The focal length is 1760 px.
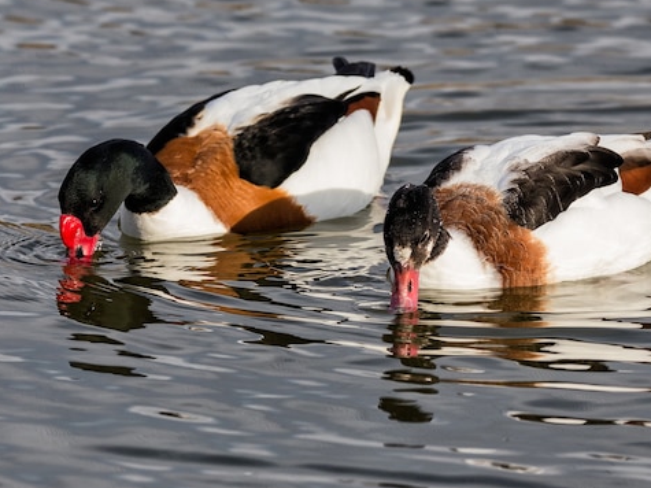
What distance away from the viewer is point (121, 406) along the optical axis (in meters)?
8.87

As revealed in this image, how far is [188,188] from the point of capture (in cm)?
1256

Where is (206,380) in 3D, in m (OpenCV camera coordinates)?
(-0.62, 0.71, 9.22)

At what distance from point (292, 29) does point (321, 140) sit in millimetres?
3669

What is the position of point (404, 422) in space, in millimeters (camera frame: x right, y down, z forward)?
(391, 879, 8640)

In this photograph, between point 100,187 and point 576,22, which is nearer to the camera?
point 100,187

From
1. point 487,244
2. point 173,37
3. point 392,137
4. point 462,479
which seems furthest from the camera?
point 173,37

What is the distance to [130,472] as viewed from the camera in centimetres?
800

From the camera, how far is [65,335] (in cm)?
1009

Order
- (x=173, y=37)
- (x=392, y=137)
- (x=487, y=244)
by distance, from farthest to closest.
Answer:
(x=173, y=37), (x=392, y=137), (x=487, y=244)

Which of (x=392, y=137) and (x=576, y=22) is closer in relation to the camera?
(x=392, y=137)

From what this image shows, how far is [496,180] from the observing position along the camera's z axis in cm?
1105

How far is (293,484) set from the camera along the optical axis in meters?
7.84

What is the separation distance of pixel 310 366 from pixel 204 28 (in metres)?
7.75

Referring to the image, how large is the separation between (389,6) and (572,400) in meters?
8.75

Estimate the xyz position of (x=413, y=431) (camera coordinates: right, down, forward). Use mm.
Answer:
(425, 906, 8514)

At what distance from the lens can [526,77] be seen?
50.3 feet

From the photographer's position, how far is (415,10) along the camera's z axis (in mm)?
16938

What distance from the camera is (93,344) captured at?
9.96 meters

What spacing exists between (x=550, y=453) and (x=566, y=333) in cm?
191

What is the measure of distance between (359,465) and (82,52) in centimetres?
862

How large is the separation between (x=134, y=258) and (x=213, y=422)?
3560 mm
